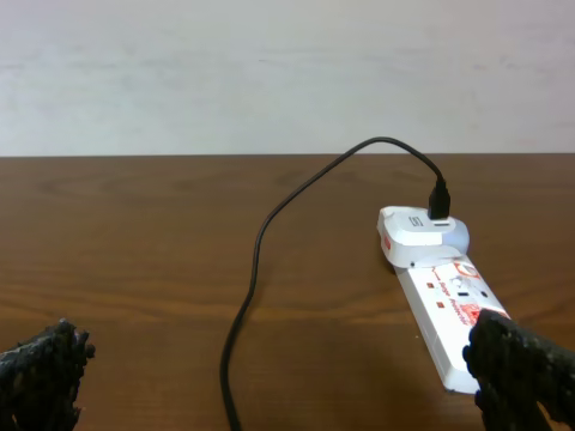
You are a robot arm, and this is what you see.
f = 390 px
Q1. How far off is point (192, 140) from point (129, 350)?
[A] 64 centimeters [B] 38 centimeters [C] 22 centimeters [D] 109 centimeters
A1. B

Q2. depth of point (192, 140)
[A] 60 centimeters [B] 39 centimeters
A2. A

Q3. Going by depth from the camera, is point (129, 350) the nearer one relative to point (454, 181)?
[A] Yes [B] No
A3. A

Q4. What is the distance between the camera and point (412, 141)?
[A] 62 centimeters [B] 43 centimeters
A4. A

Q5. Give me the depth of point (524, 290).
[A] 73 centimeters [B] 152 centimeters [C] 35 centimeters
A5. C

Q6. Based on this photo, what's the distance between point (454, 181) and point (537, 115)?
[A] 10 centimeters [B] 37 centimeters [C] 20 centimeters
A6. C

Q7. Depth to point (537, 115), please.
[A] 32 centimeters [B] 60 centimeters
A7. B

